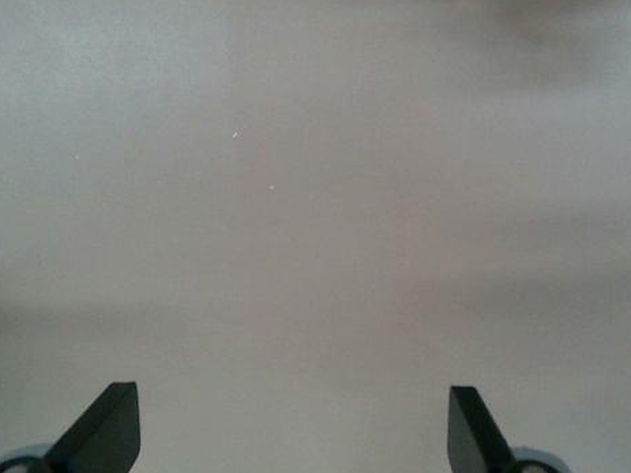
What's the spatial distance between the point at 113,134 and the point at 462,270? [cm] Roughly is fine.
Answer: 41 cm or so.
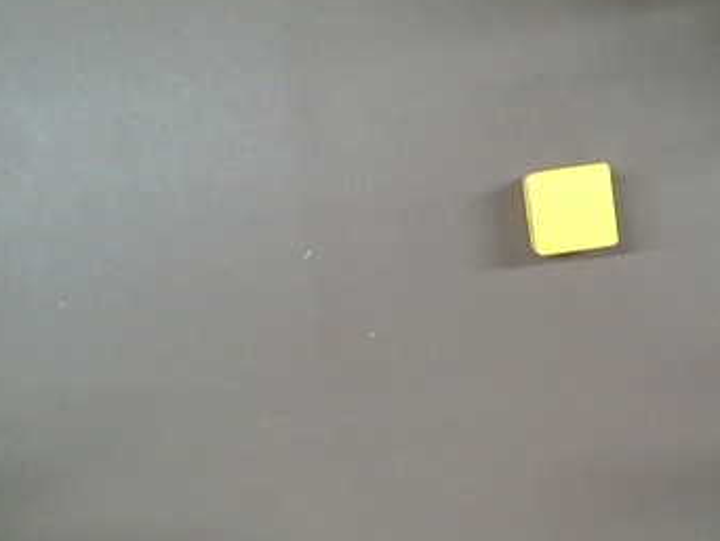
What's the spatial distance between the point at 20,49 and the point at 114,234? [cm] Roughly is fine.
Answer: 13 cm or so.
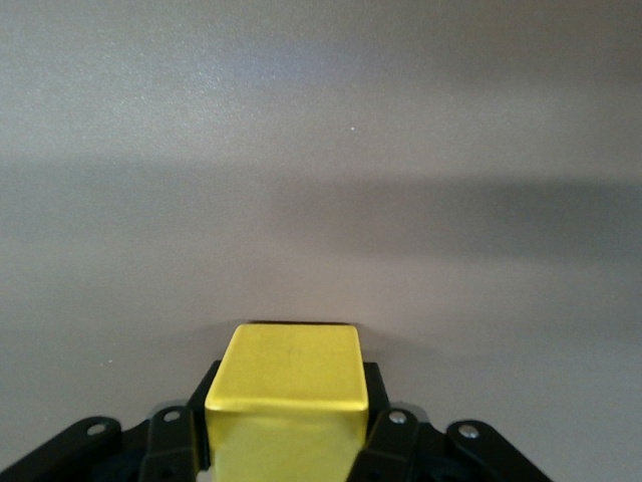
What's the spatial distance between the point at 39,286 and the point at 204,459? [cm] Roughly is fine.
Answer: 10 cm or so.
